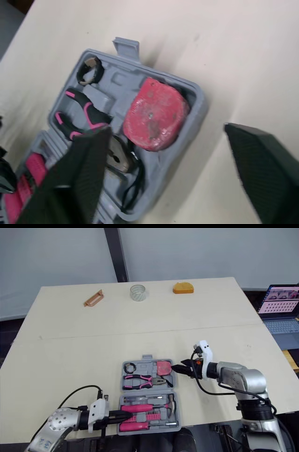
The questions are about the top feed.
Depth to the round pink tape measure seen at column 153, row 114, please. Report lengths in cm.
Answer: 15.3 cm
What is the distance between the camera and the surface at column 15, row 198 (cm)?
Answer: 24.5 cm
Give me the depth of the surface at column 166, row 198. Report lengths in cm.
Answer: 14.9 cm
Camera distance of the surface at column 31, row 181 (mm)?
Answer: 245 mm
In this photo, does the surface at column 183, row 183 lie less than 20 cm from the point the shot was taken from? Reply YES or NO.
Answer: YES
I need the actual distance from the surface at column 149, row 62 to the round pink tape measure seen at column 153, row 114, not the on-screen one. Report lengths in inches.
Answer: 3.0 in
